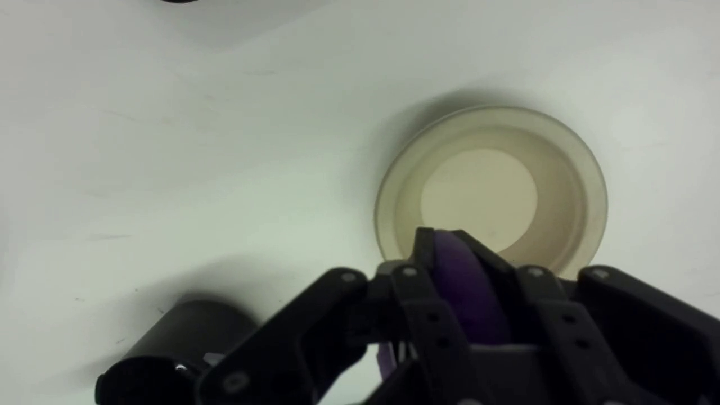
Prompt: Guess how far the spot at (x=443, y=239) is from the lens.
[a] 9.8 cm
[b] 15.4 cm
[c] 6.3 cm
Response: [b] 15.4 cm

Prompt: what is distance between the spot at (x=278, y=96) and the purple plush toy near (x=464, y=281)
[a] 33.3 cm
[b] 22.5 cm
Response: [b] 22.5 cm

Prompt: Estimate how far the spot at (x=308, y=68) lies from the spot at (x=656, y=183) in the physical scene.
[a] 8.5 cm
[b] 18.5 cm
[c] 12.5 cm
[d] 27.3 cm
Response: [d] 27.3 cm

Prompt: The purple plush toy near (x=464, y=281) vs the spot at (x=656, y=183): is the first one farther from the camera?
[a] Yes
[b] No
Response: [b] No

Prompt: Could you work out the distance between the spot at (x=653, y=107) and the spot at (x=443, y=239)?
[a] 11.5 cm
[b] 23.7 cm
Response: [b] 23.7 cm

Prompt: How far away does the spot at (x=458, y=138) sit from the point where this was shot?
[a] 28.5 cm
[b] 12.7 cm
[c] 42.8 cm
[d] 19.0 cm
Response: [a] 28.5 cm

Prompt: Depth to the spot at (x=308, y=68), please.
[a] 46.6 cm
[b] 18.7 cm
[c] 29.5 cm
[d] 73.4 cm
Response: [c] 29.5 cm

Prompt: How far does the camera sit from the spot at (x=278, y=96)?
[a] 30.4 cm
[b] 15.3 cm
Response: [a] 30.4 cm

